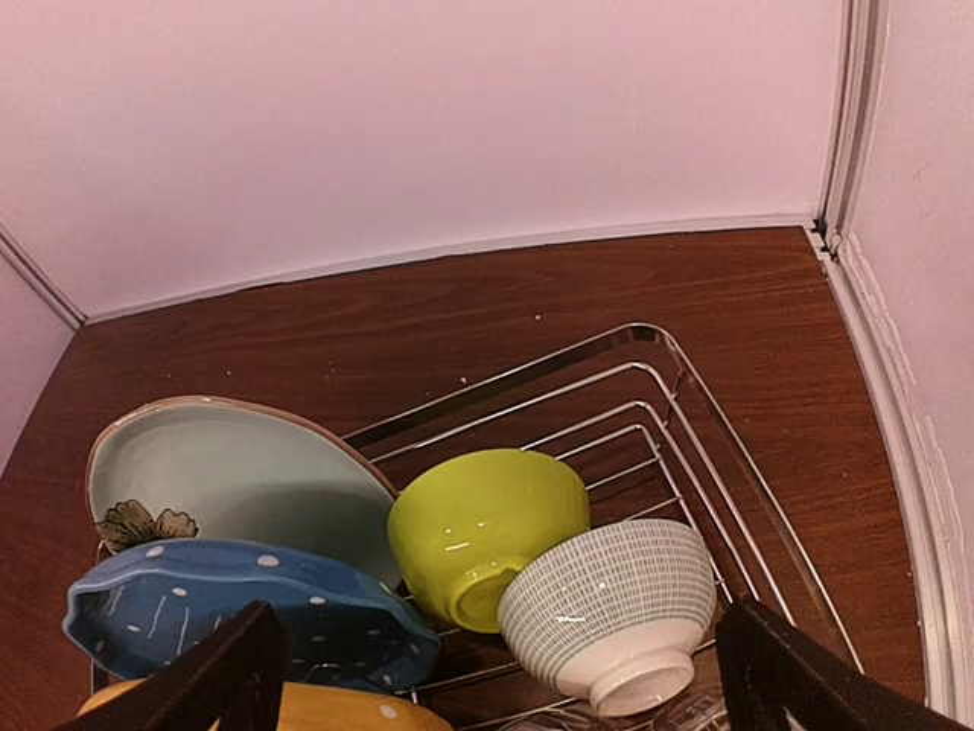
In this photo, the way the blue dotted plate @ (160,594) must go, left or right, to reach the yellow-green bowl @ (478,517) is right.
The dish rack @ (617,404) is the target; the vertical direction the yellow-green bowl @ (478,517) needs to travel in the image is up.
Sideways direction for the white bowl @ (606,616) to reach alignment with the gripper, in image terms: left.
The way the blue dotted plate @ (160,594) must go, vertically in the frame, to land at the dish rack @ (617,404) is up.
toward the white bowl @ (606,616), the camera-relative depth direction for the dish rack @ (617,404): closer
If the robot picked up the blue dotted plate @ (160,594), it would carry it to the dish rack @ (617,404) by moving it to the right in the frame.
